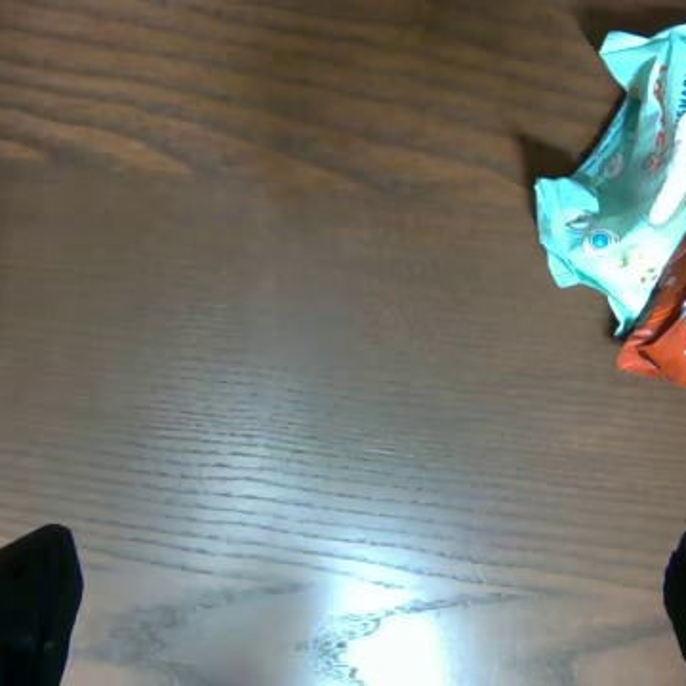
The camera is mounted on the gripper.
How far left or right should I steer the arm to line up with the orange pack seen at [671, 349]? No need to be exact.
Right by 13 cm
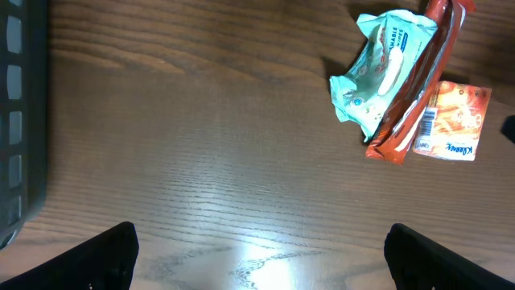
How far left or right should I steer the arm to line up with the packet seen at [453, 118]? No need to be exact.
Right by 19 cm
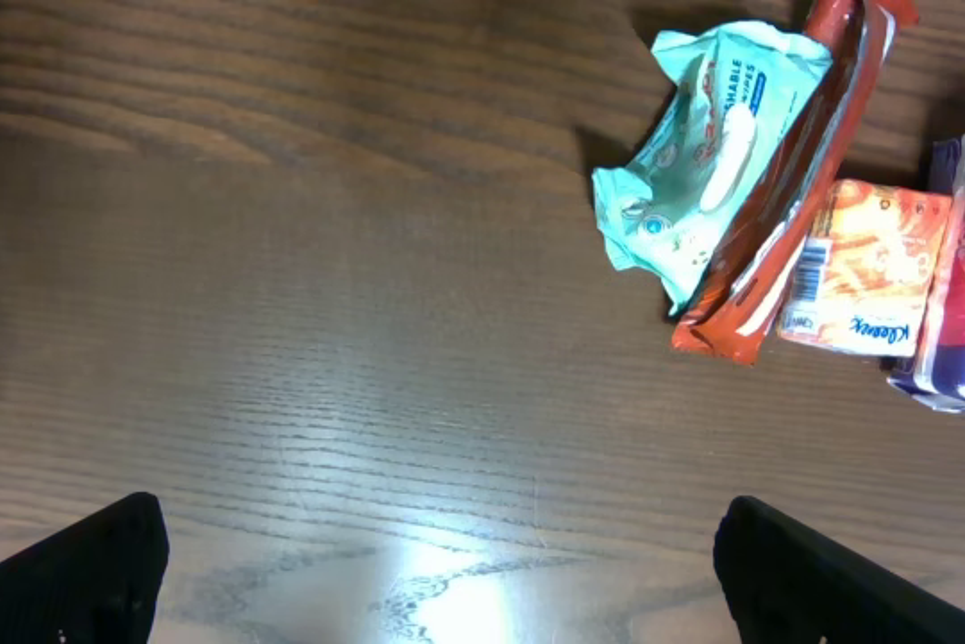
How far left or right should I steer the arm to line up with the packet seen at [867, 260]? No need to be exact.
Right by 19 cm
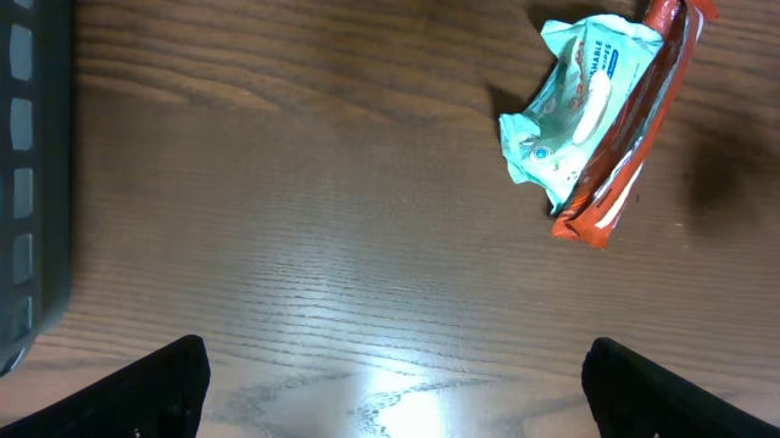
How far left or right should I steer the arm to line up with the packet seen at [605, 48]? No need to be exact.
Right by 12 cm
